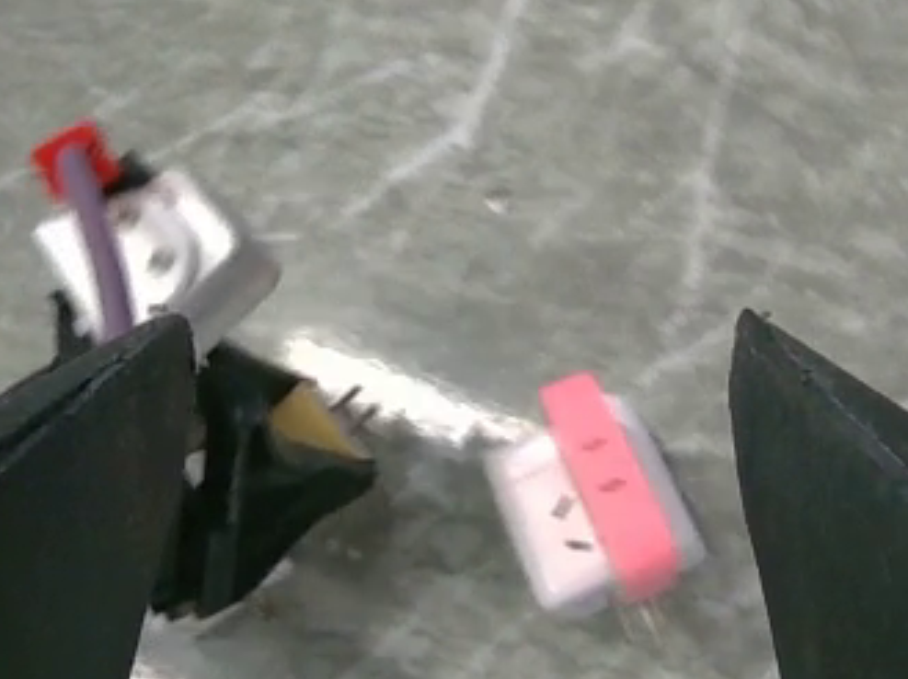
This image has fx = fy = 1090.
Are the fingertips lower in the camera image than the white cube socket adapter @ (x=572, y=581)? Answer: No.
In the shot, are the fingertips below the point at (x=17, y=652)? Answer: No.
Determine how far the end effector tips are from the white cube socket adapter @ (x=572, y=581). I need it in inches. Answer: I estimate 9.1 inches.
